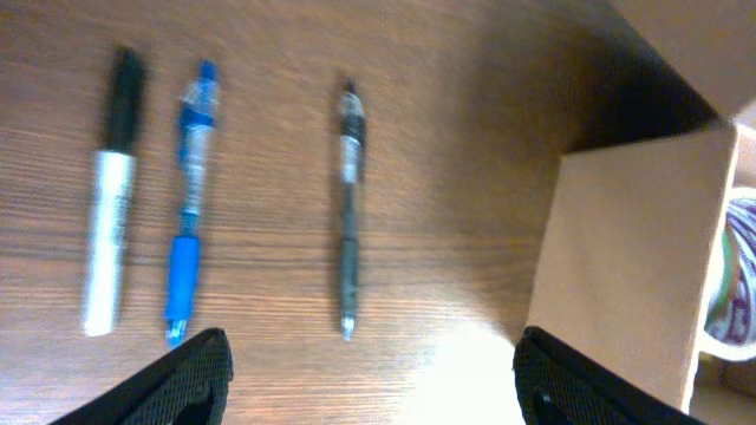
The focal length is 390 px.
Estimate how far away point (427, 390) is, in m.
0.23
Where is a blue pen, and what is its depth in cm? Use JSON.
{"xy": [201, 99], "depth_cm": 18.9}
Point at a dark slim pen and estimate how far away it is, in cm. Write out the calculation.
Pixel: (352, 113)
Opposite edges: (351, 337), (353, 83)
Size in pixels = sqrt((353 - 351)**2 + (337 - 83)**2) = 254 px
Real size ~ 14.2 cm
Depth = focal length * real size / size in pixels = 390 * 14.2 / 254 = 21.8 cm
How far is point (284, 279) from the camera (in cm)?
20.8
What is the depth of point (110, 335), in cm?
18.6
